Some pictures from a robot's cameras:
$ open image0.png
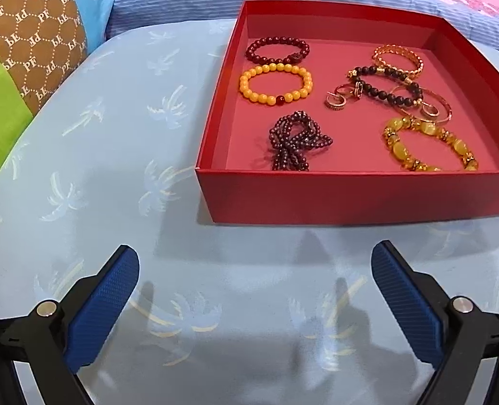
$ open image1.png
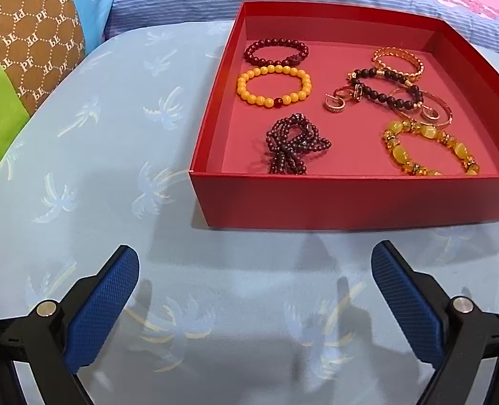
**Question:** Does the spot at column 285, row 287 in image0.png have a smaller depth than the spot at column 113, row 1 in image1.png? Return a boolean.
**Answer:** true

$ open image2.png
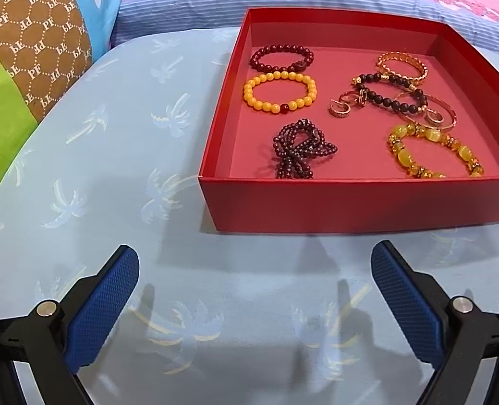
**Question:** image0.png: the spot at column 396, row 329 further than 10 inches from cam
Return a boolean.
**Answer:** false

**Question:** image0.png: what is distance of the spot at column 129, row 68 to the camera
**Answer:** about 11.1 inches

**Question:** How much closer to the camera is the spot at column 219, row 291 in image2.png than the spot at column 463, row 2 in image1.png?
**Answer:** 7.7 inches

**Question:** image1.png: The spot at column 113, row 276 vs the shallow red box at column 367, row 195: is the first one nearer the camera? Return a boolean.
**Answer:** true

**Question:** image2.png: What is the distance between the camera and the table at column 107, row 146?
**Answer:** about 8.7 inches

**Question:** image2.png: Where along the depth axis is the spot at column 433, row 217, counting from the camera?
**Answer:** about 5.6 inches

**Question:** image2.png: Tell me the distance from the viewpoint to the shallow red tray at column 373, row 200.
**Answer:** about 5.2 inches

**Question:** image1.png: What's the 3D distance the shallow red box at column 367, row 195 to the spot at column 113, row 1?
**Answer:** about 19.1 inches

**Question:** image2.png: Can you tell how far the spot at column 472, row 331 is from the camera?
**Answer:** about 2.1 inches

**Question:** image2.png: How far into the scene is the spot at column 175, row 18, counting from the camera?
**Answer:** about 14.9 inches

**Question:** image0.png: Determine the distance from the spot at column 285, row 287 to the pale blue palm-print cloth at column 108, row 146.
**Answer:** about 6.7 inches

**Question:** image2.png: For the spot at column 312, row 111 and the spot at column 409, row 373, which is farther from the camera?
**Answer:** the spot at column 312, row 111

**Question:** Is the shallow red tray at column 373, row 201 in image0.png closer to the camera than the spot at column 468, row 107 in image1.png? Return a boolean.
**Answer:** true

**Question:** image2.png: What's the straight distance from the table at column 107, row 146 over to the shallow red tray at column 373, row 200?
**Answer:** about 8.0 inches

